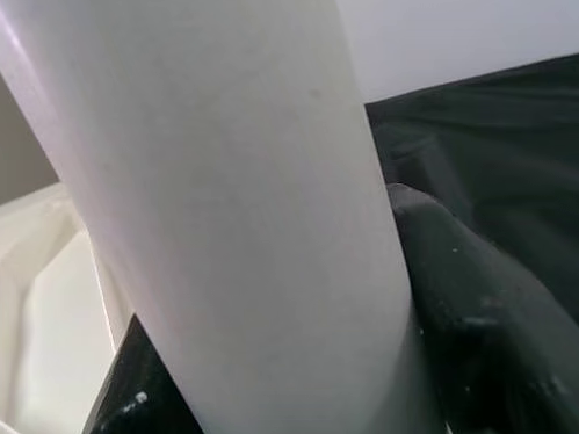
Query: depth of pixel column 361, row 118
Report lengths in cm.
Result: 6.2
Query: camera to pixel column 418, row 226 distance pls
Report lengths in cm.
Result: 6.8
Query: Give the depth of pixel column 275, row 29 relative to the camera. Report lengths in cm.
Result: 6.1
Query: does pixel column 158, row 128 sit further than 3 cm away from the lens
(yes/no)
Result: yes
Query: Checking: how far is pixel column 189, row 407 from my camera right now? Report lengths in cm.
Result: 6.1
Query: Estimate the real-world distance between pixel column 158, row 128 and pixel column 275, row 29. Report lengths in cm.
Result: 2.0
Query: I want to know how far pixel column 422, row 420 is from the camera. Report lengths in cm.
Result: 6.5
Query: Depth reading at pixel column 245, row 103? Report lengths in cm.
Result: 6.0
